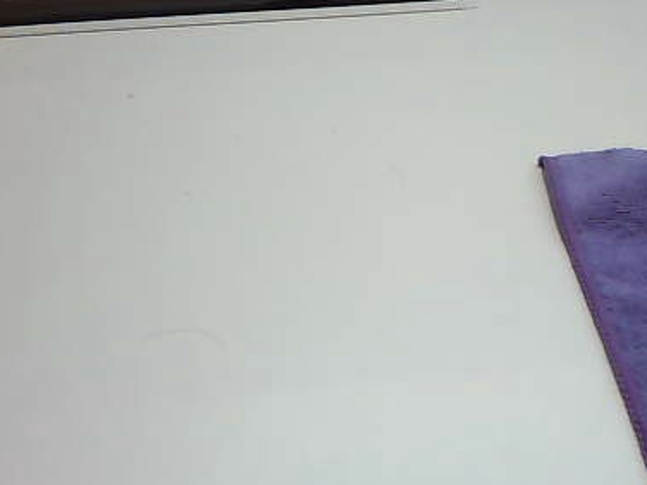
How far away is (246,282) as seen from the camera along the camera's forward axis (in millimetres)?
313

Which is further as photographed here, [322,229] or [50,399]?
[322,229]

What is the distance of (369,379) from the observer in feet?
0.870

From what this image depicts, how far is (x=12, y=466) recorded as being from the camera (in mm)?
255

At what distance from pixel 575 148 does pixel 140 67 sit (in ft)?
0.859

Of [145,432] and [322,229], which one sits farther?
[322,229]

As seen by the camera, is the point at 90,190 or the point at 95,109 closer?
the point at 90,190

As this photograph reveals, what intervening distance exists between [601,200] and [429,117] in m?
0.114

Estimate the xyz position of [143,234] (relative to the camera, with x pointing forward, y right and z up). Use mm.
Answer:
(345, -76, 3)

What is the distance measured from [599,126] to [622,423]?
0.618 ft

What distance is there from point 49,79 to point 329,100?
0.168 meters

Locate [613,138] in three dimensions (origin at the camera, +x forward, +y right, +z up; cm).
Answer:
(36.8, 14.1, 5.1)

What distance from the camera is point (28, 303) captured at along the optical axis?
317 millimetres

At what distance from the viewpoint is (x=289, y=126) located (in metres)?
0.408

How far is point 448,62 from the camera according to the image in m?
0.451

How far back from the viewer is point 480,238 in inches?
12.58

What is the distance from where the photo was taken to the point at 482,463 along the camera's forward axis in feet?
0.764

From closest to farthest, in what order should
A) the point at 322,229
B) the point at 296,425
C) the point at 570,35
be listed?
the point at 296,425 → the point at 322,229 → the point at 570,35

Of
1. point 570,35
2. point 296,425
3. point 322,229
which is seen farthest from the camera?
point 570,35

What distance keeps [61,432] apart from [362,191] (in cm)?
16.0

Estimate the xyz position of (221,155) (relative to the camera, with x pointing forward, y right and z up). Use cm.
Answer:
(39.2, -4.9, 4.3)

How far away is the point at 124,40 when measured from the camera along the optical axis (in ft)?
1.694

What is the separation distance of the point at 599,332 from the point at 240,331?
0.426 feet
